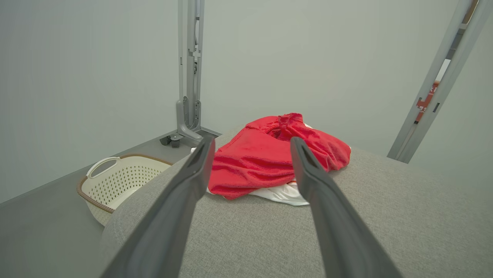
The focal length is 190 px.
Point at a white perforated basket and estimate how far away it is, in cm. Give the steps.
Position in the image: (105, 188)
Edges: (87, 205), (143, 154)
Size in pixels = √((143 − 87)² + (205 − 154)²) = 76 px
Physical size ≈ 23.5 cm
Distance from the camera = focal length × physical size / size in pixels = 190 × 23.5 / 76 = 58.8 cm
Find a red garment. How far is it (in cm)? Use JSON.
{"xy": [252, 165], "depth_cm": 29.7}
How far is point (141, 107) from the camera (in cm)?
82.2
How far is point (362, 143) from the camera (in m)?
0.788
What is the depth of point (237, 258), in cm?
22.4
